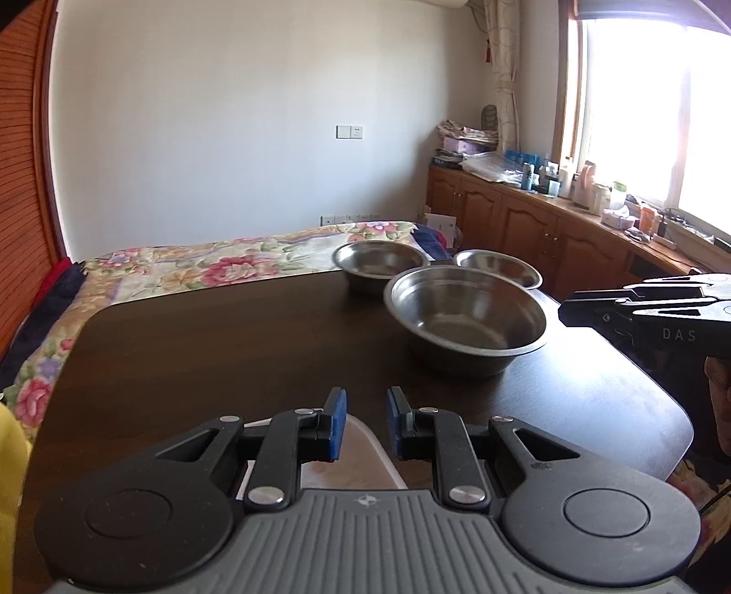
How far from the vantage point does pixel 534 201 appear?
55.96 inches

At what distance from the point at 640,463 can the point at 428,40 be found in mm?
2482

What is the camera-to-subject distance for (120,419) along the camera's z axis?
240 mm

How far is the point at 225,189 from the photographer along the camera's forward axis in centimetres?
182.0

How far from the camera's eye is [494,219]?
1.724m

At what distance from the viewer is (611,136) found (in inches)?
52.29

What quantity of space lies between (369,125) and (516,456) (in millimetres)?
2235

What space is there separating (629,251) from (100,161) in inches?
106.43

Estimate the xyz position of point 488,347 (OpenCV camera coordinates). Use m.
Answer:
(0.133, 0.032, 0.369)

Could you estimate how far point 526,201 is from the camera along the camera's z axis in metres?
1.468

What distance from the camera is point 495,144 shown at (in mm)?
1911

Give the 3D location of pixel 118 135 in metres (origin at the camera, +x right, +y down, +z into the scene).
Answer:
(-1.475, -1.068, 1.359)

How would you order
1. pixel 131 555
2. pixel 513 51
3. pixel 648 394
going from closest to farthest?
1. pixel 131 555
2. pixel 648 394
3. pixel 513 51

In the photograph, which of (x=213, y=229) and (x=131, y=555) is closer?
(x=131, y=555)

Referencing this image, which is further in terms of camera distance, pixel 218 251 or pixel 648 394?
pixel 218 251

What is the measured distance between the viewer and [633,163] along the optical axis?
1248 millimetres

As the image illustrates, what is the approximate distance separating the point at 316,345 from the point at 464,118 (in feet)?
7.825
